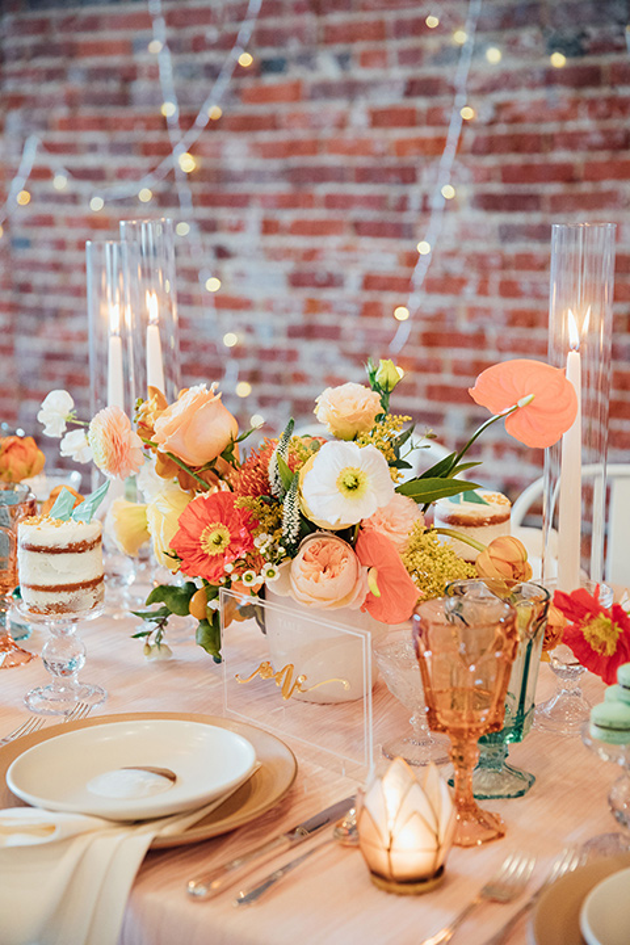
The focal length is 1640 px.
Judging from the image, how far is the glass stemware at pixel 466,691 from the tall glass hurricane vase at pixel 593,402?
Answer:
1.2 feet
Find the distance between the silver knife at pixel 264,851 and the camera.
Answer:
4.0 feet
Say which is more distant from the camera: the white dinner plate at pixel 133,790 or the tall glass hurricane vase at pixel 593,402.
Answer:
the tall glass hurricane vase
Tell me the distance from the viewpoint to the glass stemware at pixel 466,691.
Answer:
4.0 feet
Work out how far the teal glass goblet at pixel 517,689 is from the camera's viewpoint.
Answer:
4.4 feet
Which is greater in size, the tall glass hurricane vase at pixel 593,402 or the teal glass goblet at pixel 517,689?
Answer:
the tall glass hurricane vase
